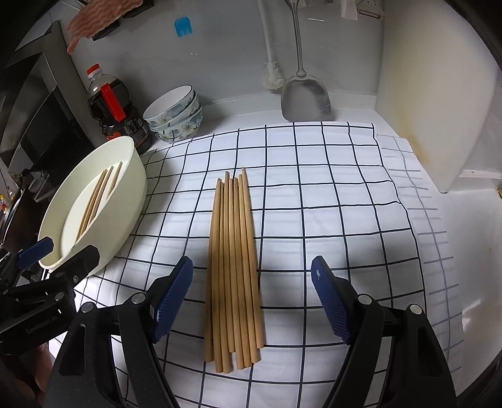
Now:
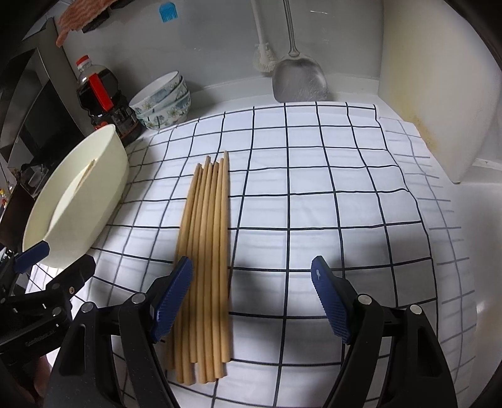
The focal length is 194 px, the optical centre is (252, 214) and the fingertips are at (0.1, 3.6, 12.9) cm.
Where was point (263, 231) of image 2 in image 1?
[283, 239]
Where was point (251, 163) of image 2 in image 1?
[267, 180]
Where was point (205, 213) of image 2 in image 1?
[231, 224]
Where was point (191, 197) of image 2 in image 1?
[217, 210]
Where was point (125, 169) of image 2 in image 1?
[145, 180]
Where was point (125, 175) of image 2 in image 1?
[145, 187]
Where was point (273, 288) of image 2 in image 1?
[294, 285]
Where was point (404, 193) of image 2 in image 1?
[396, 205]
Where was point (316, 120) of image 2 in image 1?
[322, 139]
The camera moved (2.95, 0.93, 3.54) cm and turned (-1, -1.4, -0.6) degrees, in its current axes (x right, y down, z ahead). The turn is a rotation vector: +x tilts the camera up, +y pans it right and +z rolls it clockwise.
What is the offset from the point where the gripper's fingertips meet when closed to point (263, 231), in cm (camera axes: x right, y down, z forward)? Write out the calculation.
Match in image 1: (283, 239)
Lens distortion: small
With the camera's turn undone = (283, 239) rotated by (1, 1.4, 0.6) degrees = (288, 236)
Shift in x = 288 - 263 = 25 px
Pixels from centre = 288 - 252 = 36 px
Depth = (focal length * move right - pixels from centre * move ahead) / shift = (194 * 2.95 - 36 * 3.54) / 25 = (572.3 - 127.44) / 25 = 444.86 / 25 = 17.8 cm
Right of the camera = (x - centre x) * depth / focal length = (263 - 252) * 17.8 / 194 = 1.0 cm
Down from the camera = (y - centre y) * depth / focal length = (231 - 214) * 17.8 / 194 = 1.6 cm
From the fingertips = (right, down, depth) - fingertips = (1.0, 1.6, 17.8) - (0.1, 3.6, 12.9) = (0.9, -2.0, 4.9) cm
Between the fingers? no
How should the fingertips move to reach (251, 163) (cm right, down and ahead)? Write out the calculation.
Match in image 1: (267, 180)
Lens distortion: small
With the camera's turn undone = (267, 180) rotated by (1, 1.4, 0.6) degrees = (272, 177)
Shift in x = 272 - 251 = 21 px
Pixels from centre = 272 - 252 = 20 px
Depth = (focal length * move right - pixels from centre * move ahead) / shift = (194 * 2.95 - 20 * 3.54) / 21 = (572.3 - 70.8) / 21 = 501.5 / 21 = 23.9 cm
Right of the camera = (x - centre x) * depth / focal length = (251 - 252) * 23.9 / 194 = -0.1 cm
Down from the camera = (y - centre y) * depth / focal length = (163 - 214) * 23.9 / 194 = -6.3 cm
From the fingertips = (right, down, depth) - fingertips = (-0.1, -6.3, 23.9) - (0.1, 3.6, 12.9) = (-0.2, -9.9, 11.0) cm
Between the fingers? no
